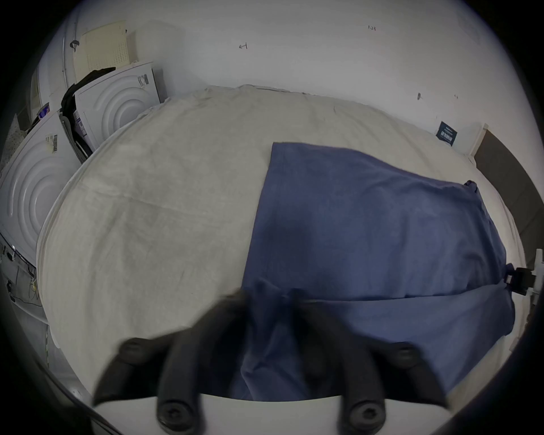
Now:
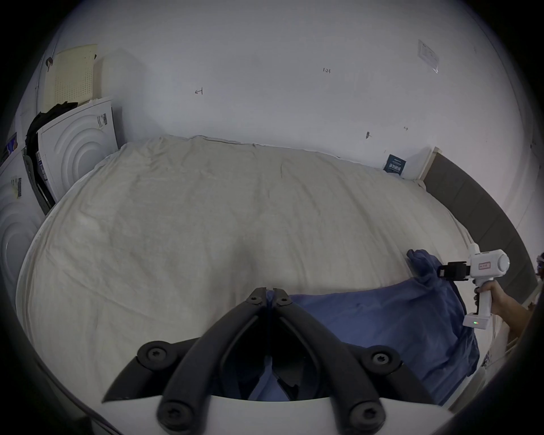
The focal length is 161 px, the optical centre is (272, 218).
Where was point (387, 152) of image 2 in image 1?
[439, 118]
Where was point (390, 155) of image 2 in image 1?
[442, 123]
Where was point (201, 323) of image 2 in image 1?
[244, 214]
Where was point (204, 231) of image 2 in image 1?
[257, 138]
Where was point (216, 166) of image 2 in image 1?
[267, 102]
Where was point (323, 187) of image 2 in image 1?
[379, 127]
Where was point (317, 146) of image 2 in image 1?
[368, 101]
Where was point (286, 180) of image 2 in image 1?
[340, 116]
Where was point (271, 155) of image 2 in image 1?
[323, 100]
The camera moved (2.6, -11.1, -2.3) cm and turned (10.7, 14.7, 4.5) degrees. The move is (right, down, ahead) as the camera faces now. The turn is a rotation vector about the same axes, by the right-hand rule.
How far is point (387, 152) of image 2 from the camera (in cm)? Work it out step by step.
Match in image 1: (439, 118)
Lens distortion: too large to triangulate
Depth ≈ 83.6 cm
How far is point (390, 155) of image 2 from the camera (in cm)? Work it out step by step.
Match in image 1: (442, 123)
Lens distortion: too large to triangulate
Depth ≈ 84.7 cm
